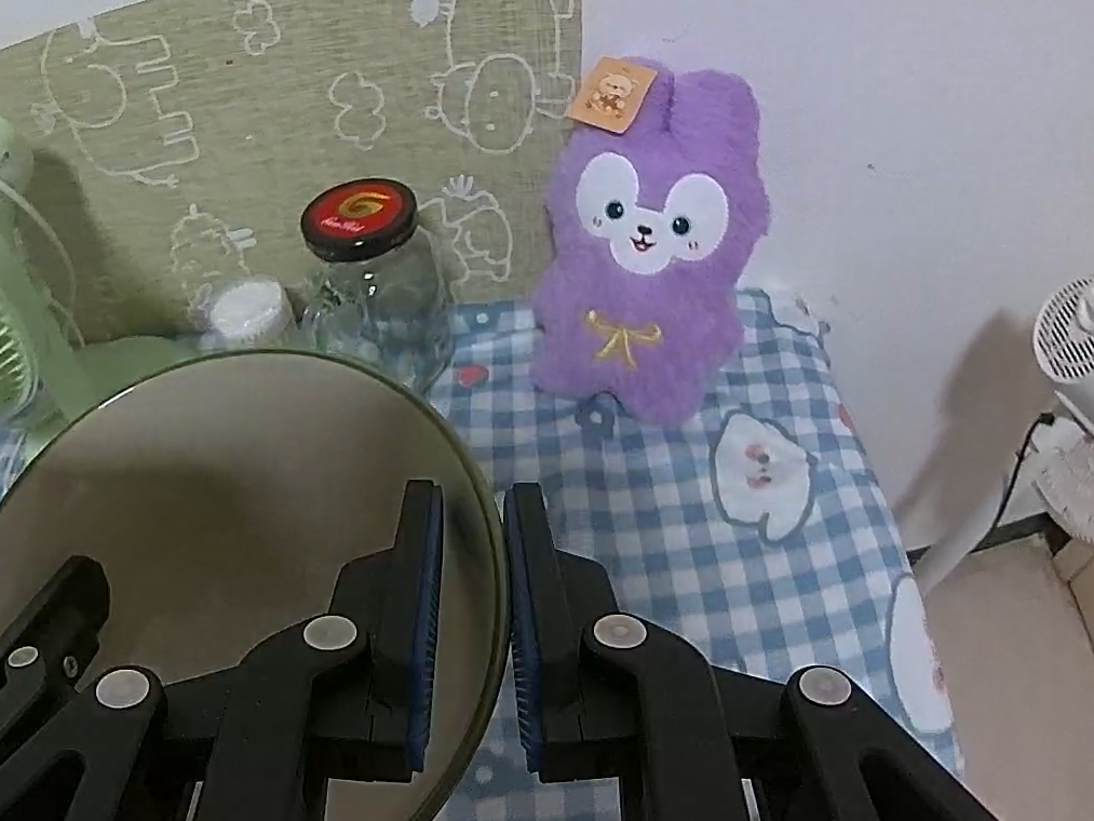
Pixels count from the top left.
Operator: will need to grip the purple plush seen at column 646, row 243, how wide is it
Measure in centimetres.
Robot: Something like 12.4 cm.
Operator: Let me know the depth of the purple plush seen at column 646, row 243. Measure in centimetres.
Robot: 36.8 cm from the camera.
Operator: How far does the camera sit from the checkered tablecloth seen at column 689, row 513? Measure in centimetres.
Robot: Approximately 37.5 cm.
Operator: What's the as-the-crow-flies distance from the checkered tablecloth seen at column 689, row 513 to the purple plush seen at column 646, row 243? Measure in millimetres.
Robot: About 163 mm apart.
